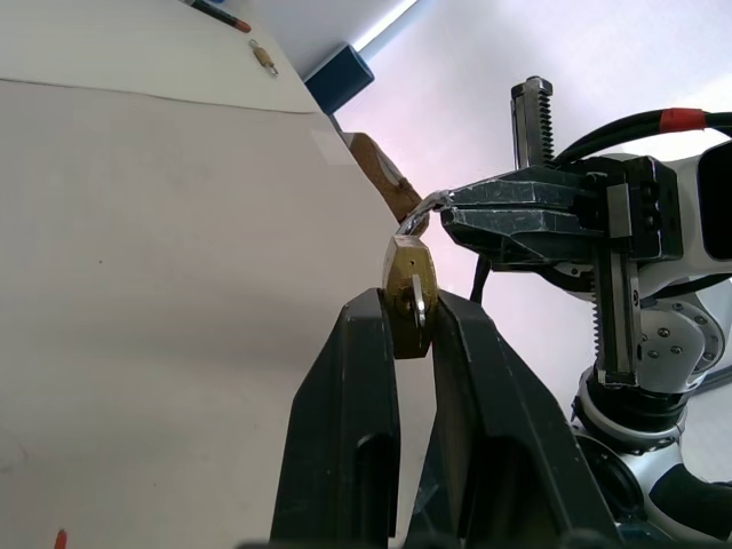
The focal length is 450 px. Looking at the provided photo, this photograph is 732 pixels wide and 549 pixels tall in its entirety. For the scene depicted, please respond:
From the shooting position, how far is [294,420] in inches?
2.53

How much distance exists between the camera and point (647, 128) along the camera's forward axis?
0.181 m

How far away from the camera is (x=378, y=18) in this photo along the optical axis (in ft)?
4.161

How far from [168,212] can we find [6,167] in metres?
0.093

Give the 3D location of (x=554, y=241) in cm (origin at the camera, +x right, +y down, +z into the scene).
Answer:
(6.2, -1.1, 14.7)

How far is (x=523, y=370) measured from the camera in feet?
0.231

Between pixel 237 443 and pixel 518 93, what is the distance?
0.222 metres

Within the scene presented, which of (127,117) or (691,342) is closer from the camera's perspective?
(691,342)

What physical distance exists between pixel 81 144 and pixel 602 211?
284 millimetres

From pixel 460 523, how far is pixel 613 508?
0.299m

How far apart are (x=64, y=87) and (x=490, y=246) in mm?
292

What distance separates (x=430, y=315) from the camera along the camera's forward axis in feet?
0.303

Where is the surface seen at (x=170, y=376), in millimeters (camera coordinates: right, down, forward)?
(-102, 53, 234)

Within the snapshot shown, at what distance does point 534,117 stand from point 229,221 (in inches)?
9.73

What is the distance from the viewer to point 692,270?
0.553 feet

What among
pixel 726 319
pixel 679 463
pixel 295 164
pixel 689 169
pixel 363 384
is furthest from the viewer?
pixel 295 164

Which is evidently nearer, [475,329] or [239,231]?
[475,329]

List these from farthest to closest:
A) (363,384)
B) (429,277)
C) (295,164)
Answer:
1. (295,164)
2. (429,277)
3. (363,384)

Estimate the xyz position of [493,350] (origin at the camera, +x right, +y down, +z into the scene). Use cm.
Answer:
(2.1, 1.2, 7.3)

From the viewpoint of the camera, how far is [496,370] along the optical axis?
6.9 cm

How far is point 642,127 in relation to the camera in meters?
0.182

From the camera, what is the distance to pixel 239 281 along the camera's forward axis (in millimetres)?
321

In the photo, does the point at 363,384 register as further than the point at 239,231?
No
